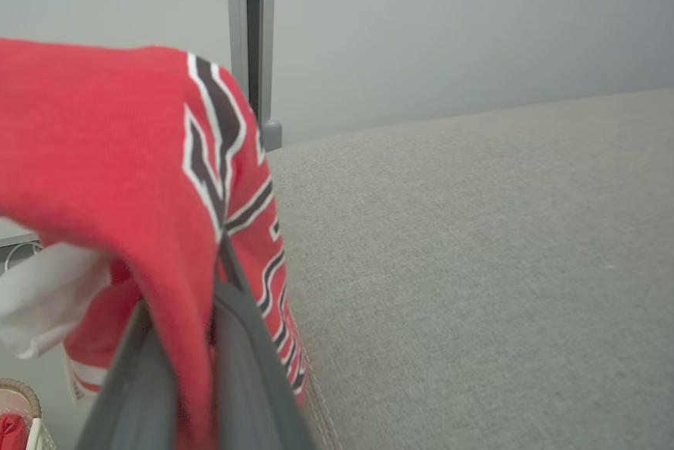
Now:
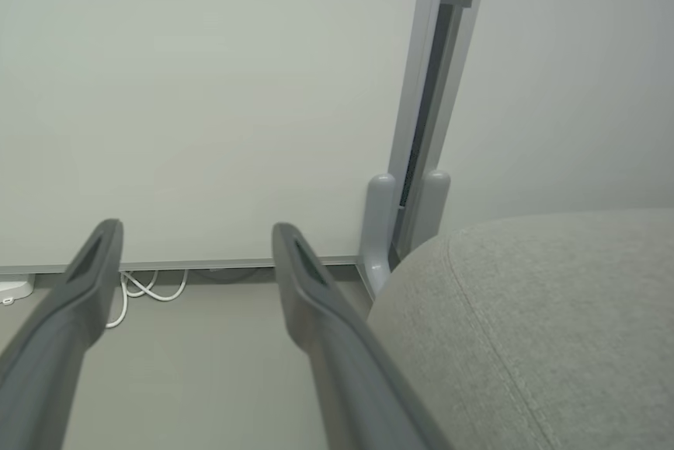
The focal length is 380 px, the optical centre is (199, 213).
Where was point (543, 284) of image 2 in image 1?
[283, 180]
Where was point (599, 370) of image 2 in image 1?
[295, 219]
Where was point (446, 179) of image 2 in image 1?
[278, 126]
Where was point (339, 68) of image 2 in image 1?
[180, 46]
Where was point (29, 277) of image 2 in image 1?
out of view
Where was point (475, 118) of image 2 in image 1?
[291, 76]
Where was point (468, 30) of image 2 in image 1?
[271, 8]
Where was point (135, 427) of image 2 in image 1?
[60, 360]
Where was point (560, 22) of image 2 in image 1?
out of view
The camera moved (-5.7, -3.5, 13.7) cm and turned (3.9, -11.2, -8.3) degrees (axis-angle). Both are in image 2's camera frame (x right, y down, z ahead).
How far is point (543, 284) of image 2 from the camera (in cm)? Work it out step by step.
Same point in image 1: (283, 180)
Lens distortion: too large to triangulate
Estimated depth ≈ 23.4 cm
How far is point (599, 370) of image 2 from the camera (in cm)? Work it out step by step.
Same point in image 1: (295, 219)
Lens distortion: too large to triangulate
Estimated depth ≈ 18.1 cm
